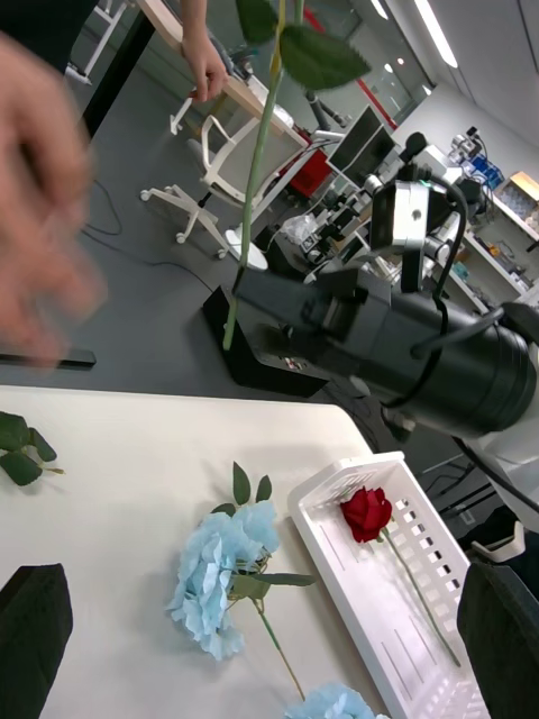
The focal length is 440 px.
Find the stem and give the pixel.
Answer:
(248, 201)

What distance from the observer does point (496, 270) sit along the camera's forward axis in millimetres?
5515

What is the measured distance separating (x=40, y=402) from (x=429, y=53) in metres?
7.21

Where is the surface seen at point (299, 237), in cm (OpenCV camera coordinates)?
(33.0, -125.4, 451.8)

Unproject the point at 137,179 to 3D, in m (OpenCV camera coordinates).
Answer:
(-0.961, -1.343, 3.255)

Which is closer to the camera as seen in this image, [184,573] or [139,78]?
[184,573]

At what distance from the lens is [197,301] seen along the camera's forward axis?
2.65 metres

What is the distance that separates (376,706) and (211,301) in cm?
221.7

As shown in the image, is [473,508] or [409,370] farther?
[473,508]

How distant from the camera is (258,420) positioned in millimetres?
799

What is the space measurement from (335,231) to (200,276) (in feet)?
3.05

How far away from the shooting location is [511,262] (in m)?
5.43

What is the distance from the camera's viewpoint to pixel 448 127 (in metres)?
5.89

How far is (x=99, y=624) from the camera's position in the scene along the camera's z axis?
0.40m

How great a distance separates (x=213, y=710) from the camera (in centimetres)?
41.5

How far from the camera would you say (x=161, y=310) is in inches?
90.96

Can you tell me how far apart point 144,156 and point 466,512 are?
12.418ft

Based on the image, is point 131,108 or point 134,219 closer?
point 134,219
